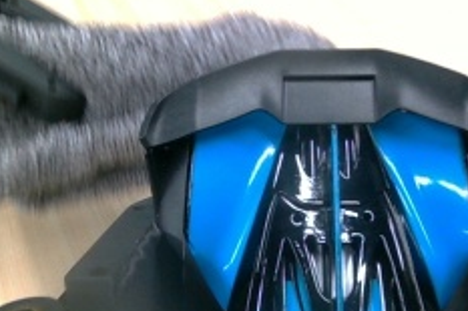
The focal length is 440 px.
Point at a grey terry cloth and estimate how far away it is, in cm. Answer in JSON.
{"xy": [39, 161], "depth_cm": 15.0}
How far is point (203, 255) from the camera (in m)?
0.075
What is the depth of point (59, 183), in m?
0.154
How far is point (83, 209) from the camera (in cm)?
23.8
